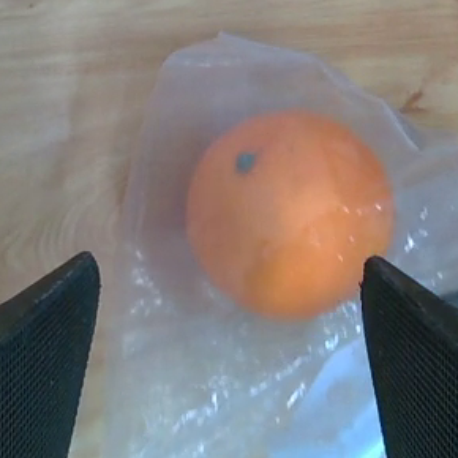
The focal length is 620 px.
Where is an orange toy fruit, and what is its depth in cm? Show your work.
Location: (291, 209)
Endpoints: (232, 296), (345, 127)
Size in pixels = sqrt((345 - 232)^2 + (296 - 127)^2) = 203 px
True size ≈ 7.2 cm
Depth = focal length * true size / size in pixels = 620 * 7.2 / 203 = 22.0 cm
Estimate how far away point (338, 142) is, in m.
0.214
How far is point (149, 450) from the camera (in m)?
0.248
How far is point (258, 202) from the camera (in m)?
0.204
